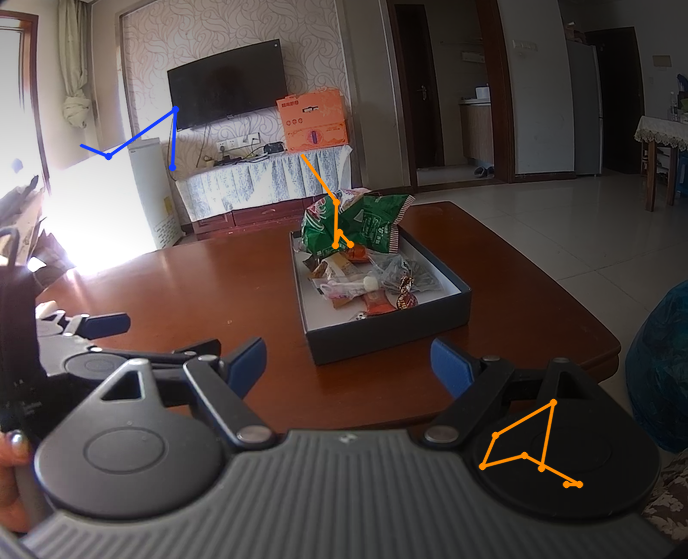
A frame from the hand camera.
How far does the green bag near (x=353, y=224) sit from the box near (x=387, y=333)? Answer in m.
0.17
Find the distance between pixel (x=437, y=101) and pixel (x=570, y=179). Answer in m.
1.75
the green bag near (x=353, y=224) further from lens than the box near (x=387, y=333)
yes
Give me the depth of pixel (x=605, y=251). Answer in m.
1.25
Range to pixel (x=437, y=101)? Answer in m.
3.32
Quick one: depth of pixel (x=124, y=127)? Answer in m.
1.97
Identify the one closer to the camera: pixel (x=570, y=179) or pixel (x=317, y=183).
pixel (x=317, y=183)
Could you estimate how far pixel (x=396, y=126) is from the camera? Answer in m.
2.29
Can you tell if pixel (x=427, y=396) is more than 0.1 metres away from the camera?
yes
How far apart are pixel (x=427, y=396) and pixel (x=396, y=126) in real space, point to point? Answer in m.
2.36
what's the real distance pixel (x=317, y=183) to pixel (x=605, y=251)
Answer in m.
1.76
